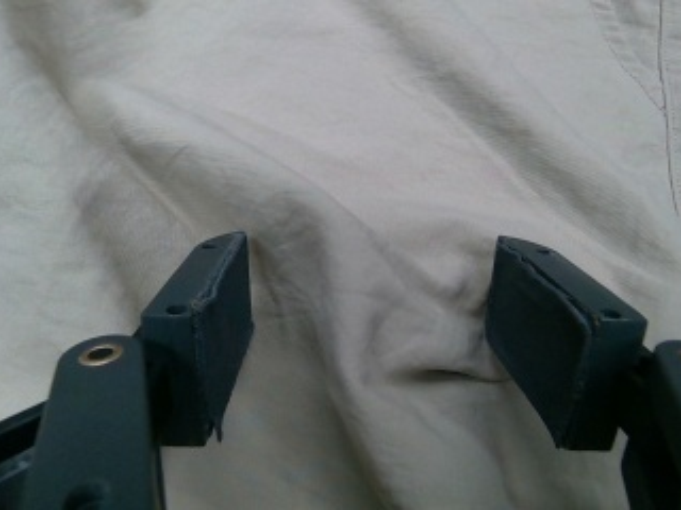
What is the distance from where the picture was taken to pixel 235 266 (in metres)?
0.091

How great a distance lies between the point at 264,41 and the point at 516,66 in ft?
0.269

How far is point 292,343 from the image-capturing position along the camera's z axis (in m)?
0.106

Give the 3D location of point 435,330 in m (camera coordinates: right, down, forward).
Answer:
(0.021, 0.017, 0.106)

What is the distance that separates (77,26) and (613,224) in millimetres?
171

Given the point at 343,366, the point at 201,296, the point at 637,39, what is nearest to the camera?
the point at 201,296

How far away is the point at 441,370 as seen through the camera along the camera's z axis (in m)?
0.103

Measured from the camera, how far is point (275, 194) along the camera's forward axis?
0.364 ft

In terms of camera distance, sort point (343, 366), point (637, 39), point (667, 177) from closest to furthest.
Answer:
point (343, 366) → point (667, 177) → point (637, 39)

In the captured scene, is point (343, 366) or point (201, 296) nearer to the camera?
point (201, 296)

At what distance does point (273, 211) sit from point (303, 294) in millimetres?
21

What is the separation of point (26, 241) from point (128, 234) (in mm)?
25

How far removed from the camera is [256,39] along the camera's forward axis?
151 mm

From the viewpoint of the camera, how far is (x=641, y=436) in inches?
2.66

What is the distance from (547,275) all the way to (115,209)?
0.100 metres

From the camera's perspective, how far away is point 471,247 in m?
0.114

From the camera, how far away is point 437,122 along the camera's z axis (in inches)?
5.47

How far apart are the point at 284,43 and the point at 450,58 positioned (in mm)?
54

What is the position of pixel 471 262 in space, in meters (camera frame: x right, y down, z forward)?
(0.032, 0.002, 0.113)

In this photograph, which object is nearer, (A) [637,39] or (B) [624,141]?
(B) [624,141]

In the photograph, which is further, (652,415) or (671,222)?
(671,222)

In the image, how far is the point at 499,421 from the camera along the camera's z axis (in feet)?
0.328

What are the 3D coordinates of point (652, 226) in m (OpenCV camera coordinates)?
(0.077, -0.007, 0.115)
